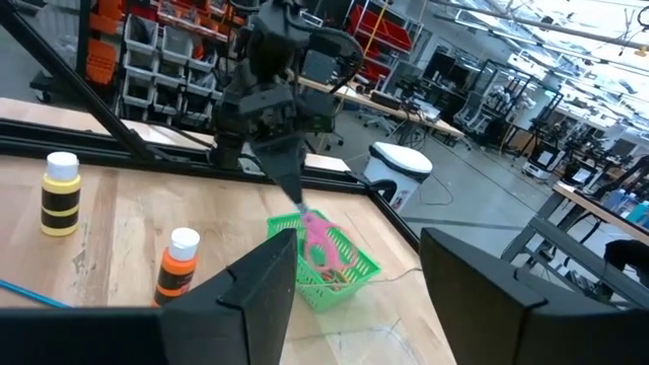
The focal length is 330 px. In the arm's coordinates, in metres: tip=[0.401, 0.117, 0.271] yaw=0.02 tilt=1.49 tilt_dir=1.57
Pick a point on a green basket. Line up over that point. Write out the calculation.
Green basket: at (320, 295)
Spot straight below the gripper: below the image
Error right in the image ≈ 0.066 m
Error up in the image ≈ 0.238 m
Image right, in the arm's axes = (cos(yaw), sin(yaw)) = (cos(0.02), sin(0.02)) = (1.000, 0.020)
Image up, in the arm's axes = (-sin(yaw), cos(yaw)) = (-0.020, 1.000)
Move = error right · image right + error up · image up = 0.066 · (1.000, 0.020) + 0.238 · (-0.020, 1.000) = (0.061, 0.239) m
Goal = tip + move = (0.401, 0.117) + (0.061, 0.239) = (0.462, 0.356) m
Length of the move = √(0.061² + 0.239²) = 0.247 m
Lined up already (within 0.02 m)? 0.247 ≥ 0.02, so no
